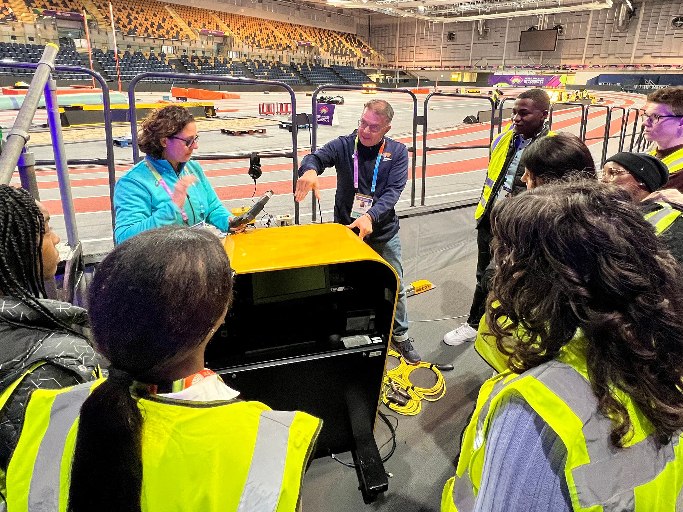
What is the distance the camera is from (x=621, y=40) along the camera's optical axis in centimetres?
3069

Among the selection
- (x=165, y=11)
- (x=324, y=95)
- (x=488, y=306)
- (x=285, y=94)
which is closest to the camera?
(x=488, y=306)

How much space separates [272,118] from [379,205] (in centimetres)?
1162

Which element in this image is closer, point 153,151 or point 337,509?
point 337,509

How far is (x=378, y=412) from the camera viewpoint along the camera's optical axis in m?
2.18

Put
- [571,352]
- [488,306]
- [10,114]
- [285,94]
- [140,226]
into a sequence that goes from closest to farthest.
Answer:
1. [571,352]
2. [488,306]
3. [140,226]
4. [10,114]
5. [285,94]

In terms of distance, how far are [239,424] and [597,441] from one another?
62 cm

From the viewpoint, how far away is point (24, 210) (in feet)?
3.87

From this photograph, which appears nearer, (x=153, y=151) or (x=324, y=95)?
(x=153, y=151)

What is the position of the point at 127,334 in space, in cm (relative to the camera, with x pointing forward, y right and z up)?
(73, -36, -13)

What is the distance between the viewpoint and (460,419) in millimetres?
2320

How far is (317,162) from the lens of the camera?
281 centimetres

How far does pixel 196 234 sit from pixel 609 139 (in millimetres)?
12826

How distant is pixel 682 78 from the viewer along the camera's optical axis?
27390mm

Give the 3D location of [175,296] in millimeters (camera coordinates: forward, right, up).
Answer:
(754, -286, -70)

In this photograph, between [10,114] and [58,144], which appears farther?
[10,114]

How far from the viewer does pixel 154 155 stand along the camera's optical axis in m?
2.22

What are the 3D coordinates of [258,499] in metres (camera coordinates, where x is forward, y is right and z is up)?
(0.74, -0.14, -0.42)

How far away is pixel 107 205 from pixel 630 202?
18.7ft

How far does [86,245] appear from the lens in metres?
3.94

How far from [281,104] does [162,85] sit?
9333 mm

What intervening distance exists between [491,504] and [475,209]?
485 cm

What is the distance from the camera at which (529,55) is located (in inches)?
1401
